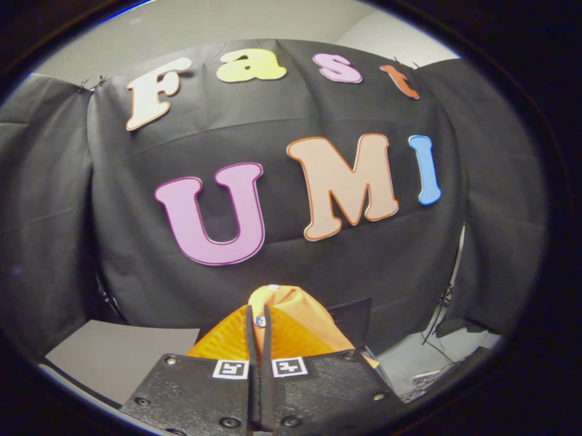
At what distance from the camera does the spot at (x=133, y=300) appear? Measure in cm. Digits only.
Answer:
46
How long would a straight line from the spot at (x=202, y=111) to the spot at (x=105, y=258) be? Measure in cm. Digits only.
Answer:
63
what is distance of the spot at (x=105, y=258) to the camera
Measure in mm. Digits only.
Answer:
429
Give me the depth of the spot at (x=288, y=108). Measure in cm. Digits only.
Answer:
47
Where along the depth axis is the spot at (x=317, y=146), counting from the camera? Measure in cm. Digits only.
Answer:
47
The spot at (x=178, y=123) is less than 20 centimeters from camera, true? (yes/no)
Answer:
No
